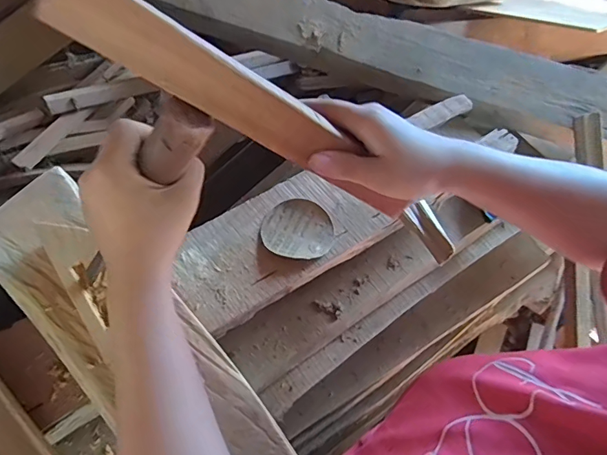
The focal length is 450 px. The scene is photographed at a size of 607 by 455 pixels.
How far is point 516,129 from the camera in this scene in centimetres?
88.4

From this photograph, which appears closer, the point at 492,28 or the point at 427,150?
the point at 427,150

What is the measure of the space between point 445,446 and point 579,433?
0.07 m

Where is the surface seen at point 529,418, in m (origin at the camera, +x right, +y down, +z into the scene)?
(0.127, 0.108, 0.257)

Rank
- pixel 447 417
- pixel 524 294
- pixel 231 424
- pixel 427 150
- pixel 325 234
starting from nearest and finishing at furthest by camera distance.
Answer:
1. pixel 447 417
2. pixel 427 150
3. pixel 231 424
4. pixel 325 234
5. pixel 524 294

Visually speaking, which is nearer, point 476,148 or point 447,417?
point 447,417

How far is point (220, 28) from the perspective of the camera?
0.86m

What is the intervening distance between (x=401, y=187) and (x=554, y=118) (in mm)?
650

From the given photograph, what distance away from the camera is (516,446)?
24.8 cm

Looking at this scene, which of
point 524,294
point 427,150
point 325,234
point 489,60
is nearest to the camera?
point 427,150

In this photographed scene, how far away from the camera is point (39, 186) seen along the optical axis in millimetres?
541

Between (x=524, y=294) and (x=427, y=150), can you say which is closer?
(x=427, y=150)

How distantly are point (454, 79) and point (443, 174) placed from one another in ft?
1.90

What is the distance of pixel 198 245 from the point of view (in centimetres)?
60.4

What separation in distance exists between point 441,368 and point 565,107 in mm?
697

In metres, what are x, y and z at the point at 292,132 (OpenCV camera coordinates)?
(-0.008, -0.065, 0.308)

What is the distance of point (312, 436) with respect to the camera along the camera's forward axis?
2.707 ft

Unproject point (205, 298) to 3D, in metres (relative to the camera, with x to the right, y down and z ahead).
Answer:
(-0.123, 0.090, 0.571)

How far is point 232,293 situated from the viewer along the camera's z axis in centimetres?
57.6

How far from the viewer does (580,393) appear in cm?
25.8

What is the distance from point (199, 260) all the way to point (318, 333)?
206mm

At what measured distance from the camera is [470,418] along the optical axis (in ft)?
0.91

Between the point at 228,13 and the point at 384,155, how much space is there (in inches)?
25.48
